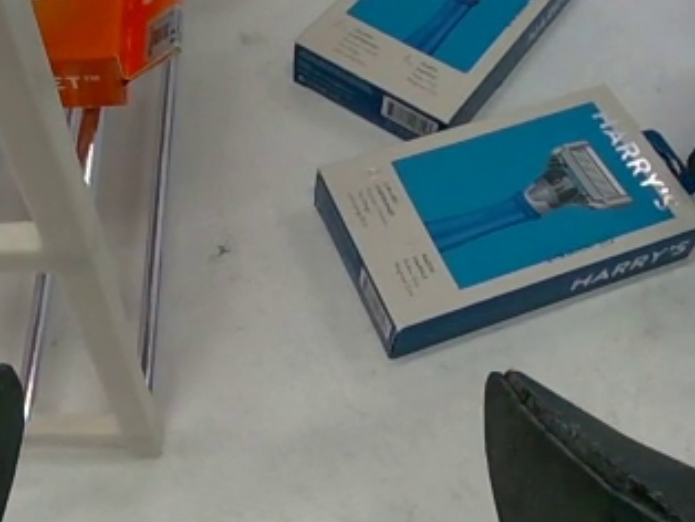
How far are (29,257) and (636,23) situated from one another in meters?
0.487

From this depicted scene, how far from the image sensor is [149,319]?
1.551 ft

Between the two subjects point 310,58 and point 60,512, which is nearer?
point 60,512

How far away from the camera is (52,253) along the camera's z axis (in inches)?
10.83

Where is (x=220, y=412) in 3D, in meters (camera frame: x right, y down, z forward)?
(-0.067, 0.079, 0.449)

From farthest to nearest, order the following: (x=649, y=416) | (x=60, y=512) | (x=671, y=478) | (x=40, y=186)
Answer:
1. (x=649, y=416)
2. (x=60, y=512)
3. (x=40, y=186)
4. (x=671, y=478)

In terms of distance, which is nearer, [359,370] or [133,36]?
[133,36]

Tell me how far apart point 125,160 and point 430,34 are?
0.681 feet

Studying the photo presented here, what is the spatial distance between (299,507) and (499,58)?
0.985 ft

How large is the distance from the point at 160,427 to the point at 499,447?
31.1 cm

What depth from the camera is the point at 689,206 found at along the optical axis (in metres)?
0.495

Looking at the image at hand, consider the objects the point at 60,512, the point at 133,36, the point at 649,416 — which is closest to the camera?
the point at 133,36

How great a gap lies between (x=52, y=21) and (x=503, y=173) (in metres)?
0.283

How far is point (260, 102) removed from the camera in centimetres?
56.3

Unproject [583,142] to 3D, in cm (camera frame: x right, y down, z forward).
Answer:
(13.6, -6.8, 51.7)

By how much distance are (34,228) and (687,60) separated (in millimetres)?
481

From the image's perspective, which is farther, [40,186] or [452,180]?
[452,180]

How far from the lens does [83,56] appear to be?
0.935 ft

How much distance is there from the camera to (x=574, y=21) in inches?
24.35

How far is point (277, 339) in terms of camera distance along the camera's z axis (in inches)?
18.65

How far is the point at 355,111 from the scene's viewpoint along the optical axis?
560mm

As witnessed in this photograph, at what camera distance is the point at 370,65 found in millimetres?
541

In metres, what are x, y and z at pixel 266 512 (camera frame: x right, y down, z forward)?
(-0.040, 0.123, 0.423)
